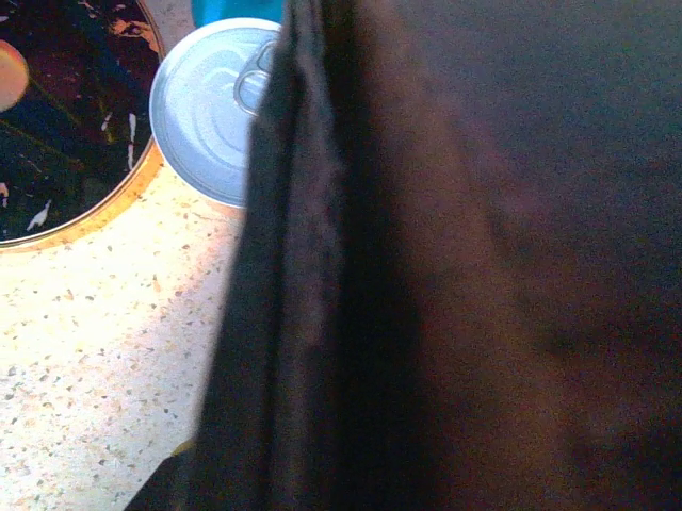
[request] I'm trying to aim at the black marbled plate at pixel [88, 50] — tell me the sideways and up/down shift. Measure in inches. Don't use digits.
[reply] Five inches left, then three inches up
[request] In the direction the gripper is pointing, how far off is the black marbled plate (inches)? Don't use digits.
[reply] Six inches
